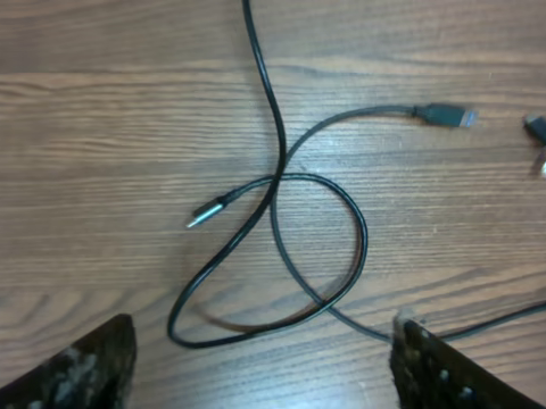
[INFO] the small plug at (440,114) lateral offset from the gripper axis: right: 12.5 cm
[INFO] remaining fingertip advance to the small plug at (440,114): 19.8 cm
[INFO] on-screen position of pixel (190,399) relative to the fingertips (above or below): below
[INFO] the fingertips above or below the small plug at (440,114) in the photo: below
